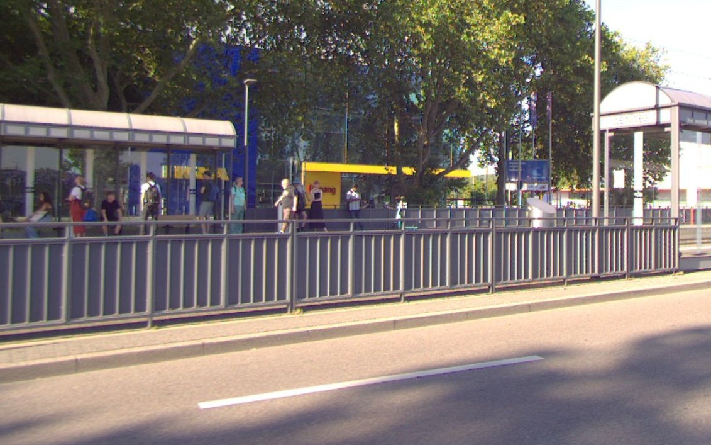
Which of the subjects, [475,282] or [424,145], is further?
[424,145]

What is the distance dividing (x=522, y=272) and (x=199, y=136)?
11168 millimetres

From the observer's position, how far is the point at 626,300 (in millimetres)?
8055

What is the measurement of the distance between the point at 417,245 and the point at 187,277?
9.07ft

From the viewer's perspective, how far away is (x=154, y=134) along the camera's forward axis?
54.4ft

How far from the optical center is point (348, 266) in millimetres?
7151

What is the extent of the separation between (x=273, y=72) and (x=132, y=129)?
67.0ft

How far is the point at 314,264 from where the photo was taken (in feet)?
22.6

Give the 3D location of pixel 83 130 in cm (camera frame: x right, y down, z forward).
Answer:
(-668, -220, 1578)

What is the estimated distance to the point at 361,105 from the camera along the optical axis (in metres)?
40.4

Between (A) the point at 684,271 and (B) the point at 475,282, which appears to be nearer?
(B) the point at 475,282

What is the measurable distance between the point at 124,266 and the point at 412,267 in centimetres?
330

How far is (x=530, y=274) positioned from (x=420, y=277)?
1898 millimetres

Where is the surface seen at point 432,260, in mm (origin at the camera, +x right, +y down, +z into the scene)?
(967, 444, 7649)

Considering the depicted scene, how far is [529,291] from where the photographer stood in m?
7.89

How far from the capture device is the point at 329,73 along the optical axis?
37.7 m

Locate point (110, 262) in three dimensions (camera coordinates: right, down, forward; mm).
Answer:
(-2215, 339, 5892)

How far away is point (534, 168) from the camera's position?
4289cm

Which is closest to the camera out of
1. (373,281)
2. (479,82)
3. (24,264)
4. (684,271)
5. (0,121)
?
(24,264)

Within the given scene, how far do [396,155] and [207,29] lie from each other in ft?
49.0

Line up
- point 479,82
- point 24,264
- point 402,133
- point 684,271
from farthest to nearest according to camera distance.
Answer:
point 402,133 > point 479,82 > point 684,271 > point 24,264

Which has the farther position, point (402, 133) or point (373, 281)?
point (402, 133)

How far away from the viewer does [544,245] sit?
862 cm
